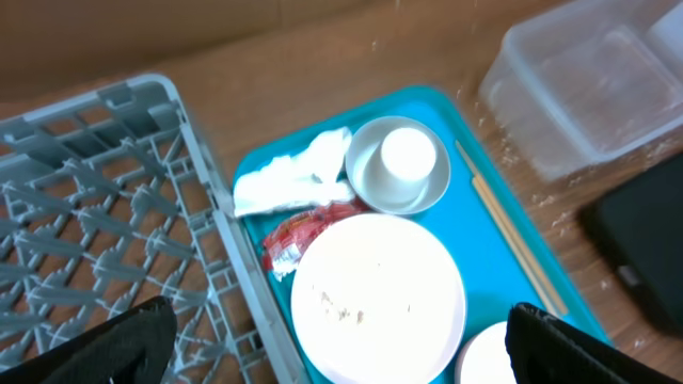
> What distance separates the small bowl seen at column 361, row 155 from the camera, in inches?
approx. 16 in
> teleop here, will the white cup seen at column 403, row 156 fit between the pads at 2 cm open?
no
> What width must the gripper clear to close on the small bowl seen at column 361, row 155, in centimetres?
approx. 12 cm
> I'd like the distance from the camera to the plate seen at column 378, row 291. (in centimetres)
approx. 38 cm
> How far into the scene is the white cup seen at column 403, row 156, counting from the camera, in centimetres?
approx. 35 cm
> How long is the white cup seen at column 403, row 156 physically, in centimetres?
approx. 8 cm
